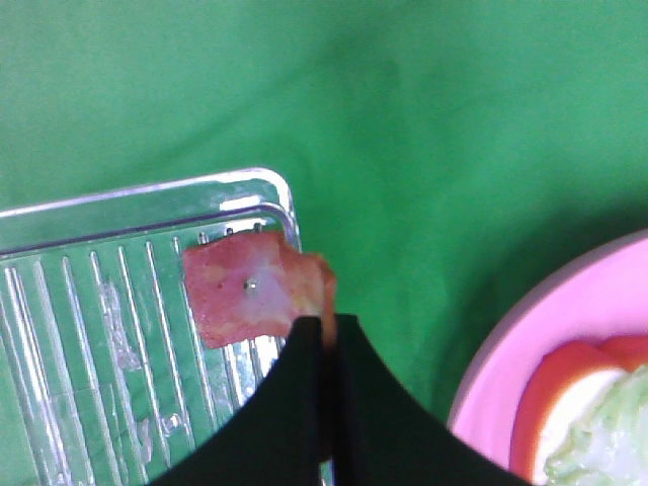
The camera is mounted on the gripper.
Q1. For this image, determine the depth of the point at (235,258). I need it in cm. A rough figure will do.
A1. 20

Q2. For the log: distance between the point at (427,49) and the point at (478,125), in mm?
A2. 35

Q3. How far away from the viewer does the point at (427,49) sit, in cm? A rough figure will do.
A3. 19

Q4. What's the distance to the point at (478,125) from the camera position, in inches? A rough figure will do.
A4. 8

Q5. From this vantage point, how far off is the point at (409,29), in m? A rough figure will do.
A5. 0.19

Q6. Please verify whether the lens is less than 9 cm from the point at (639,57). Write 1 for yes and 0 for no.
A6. 0

